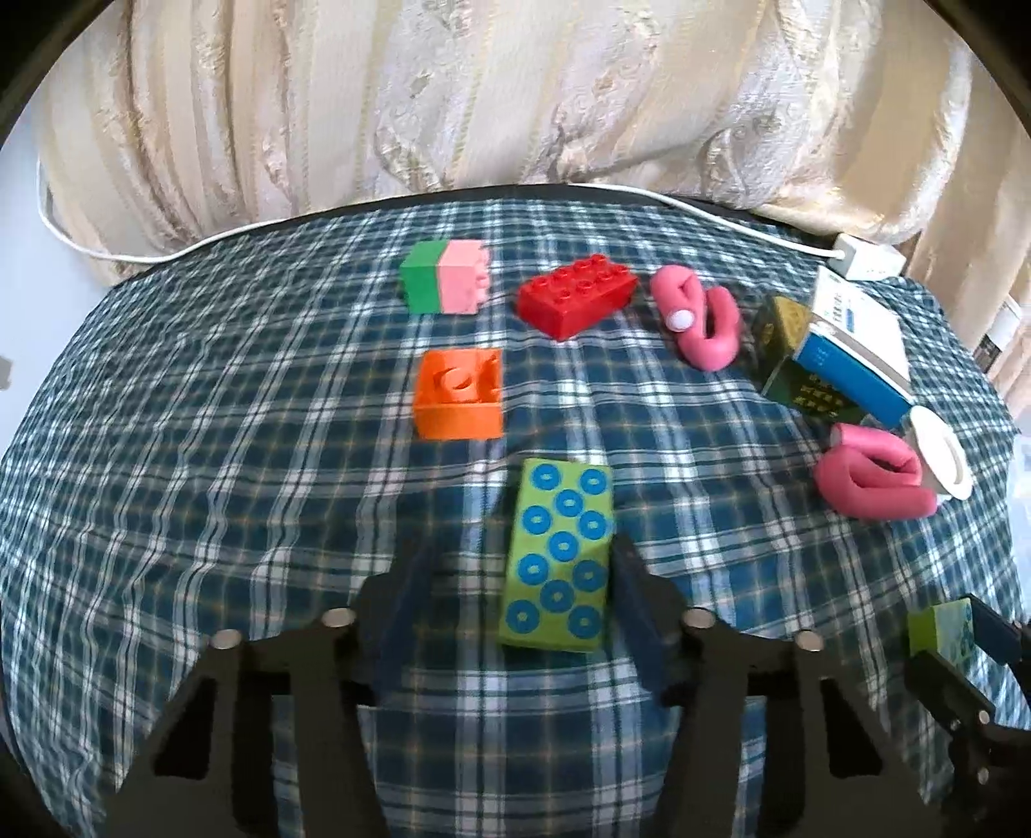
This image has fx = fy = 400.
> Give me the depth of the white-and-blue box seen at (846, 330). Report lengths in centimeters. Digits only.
13.1
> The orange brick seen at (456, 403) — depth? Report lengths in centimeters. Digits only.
13.7
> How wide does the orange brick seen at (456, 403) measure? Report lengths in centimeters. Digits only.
3.1
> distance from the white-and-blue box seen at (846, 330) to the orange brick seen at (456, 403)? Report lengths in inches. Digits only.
7.0
